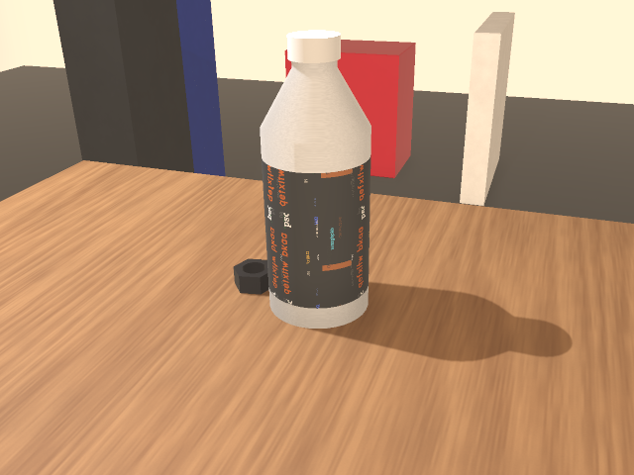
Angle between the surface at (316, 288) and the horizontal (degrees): 90
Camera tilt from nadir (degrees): 64
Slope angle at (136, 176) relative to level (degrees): 0
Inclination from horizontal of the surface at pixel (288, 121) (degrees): 60
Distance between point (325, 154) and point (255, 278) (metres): 0.12
